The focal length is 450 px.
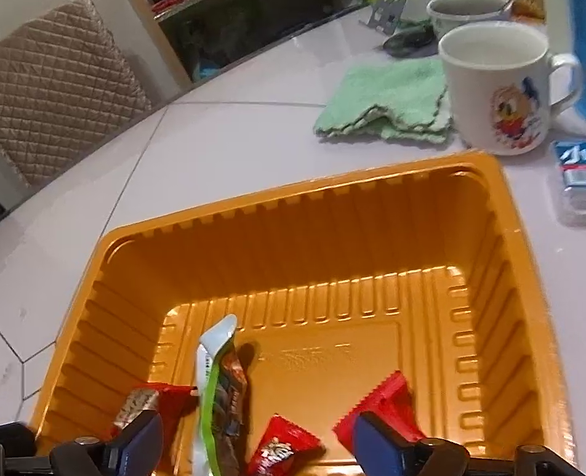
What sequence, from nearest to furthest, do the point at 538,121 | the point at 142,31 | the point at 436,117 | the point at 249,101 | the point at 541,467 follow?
the point at 541,467 < the point at 538,121 < the point at 436,117 < the point at 249,101 < the point at 142,31

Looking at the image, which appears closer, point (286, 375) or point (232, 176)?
point (286, 375)

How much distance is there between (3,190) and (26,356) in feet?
4.094

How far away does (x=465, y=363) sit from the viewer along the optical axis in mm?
232

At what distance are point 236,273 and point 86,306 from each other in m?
0.104

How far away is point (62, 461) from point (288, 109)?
0.454 meters

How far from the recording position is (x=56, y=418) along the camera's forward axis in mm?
226

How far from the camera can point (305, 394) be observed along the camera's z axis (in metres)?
0.252

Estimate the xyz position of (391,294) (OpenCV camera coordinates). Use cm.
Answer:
(6.1, 3.4, 27.9)

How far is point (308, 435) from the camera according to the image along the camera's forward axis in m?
0.220

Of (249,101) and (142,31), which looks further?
(142,31)

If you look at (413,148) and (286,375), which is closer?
(286,375)

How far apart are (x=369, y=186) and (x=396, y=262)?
5.5cm

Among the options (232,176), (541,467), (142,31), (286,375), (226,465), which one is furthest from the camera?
(142,31)

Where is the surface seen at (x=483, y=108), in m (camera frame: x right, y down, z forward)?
(0.135, -0.095, 0.299)

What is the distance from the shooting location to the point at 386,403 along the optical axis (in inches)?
8.54

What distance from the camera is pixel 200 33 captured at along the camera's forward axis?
1.282 metres

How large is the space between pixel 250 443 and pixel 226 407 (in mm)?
26

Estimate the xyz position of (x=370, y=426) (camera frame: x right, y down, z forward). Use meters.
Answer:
(0.021, 0.049, 0.114)

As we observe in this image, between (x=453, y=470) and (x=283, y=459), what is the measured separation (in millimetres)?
152

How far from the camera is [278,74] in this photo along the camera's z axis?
0.564 m

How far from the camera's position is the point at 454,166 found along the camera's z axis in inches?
9.62

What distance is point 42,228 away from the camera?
523 millimetres
